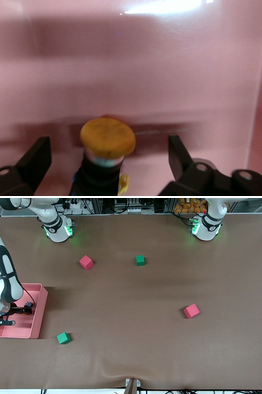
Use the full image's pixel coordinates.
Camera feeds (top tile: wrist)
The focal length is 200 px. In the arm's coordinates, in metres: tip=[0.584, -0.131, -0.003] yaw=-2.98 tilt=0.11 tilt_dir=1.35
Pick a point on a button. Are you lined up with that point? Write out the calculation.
Button: at (108, 138)
Going straight down, the gripper lands at: (110, 144)
Offset right in the picture ~ 0.000 m
Offset up in the picture ~ 0.013 m
Picture right, in the arm's axes = (cos(yaw), sin(yaw)) = (cos(-2.98), sin(-2.98)) = (-0.987, -0.161)
Picture up, in the arm's axes = (-sin(yaw), cos(yaw)) = (0.161, -0.987)
Move = offset right * picture right + offset up * picture up = 0.000 * (-0.987, -0.161) + 0.013 * (0.161, -0.987) = (0.002, -0.013) m
New position = tip + move = (0.584, -0.131) + (0.002, -0.013) = (0.586, -0.144) m
Distance to move = sqrt(0.002**2 + (-0.013)**2) = 0.013 m
Lined up (within 0.02 m)? 0.013 < 0.02, so yes
